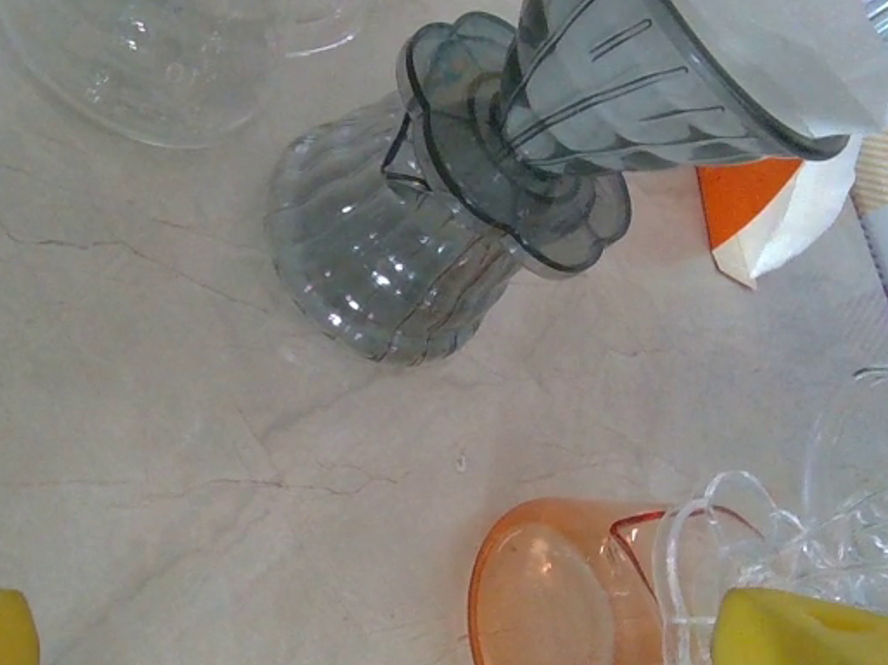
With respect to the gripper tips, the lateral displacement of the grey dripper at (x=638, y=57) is 5.9 cm right.
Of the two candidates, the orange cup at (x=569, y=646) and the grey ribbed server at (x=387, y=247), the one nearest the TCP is the grey ribbed server.
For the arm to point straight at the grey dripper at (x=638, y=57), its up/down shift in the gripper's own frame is 6.9 cm up.
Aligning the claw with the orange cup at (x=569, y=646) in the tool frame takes 8.6 cm right and 16.3 cm down.
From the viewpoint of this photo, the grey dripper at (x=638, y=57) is 14.8 cm away.
